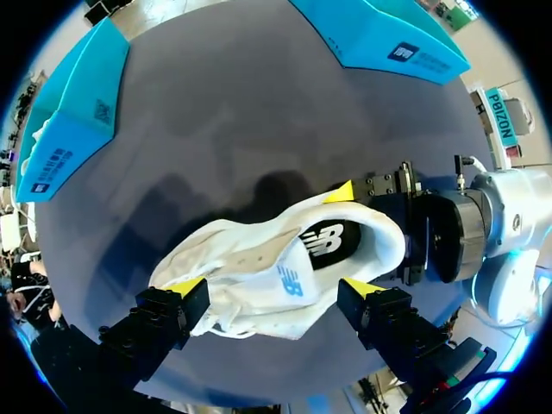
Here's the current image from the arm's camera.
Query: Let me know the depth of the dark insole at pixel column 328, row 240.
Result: About 19.0 centimeters.
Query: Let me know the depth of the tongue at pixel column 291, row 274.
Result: About 12.6 centimeters.
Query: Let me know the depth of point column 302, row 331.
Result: About 11.7 centimeters.
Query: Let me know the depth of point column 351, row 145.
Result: About 22.8 centimeters.
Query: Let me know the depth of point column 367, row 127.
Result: About 22.9 centimeters.
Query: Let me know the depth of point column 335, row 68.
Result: About 22.2 centimeters.
